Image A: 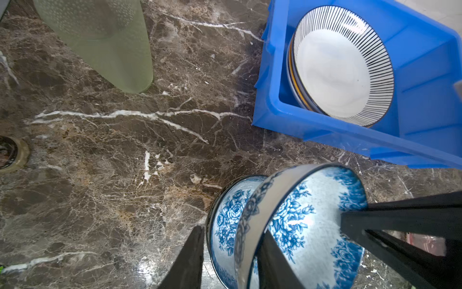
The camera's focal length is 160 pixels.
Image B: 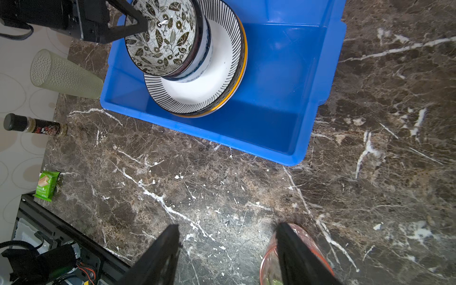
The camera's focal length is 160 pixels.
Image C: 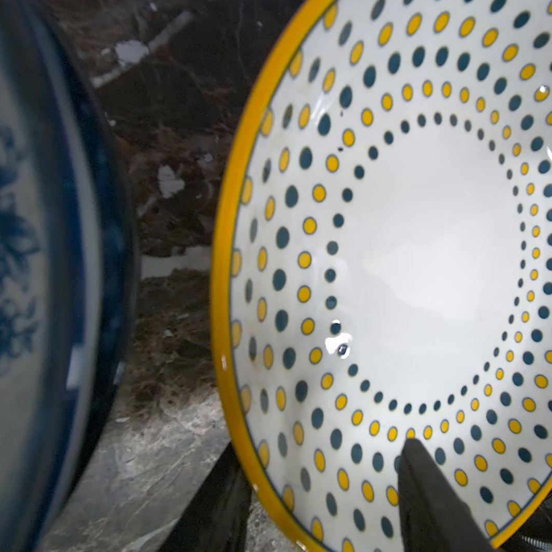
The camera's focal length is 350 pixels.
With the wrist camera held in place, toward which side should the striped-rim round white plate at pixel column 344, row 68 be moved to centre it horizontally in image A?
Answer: left
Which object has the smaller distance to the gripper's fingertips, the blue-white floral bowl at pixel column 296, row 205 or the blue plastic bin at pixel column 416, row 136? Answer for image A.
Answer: the blue-white floral bowl
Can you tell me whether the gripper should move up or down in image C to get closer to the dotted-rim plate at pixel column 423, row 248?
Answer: up
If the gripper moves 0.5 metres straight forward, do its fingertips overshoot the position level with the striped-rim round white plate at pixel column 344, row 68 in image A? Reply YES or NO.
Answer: YES
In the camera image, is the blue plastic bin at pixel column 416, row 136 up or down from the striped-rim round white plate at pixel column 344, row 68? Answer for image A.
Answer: down
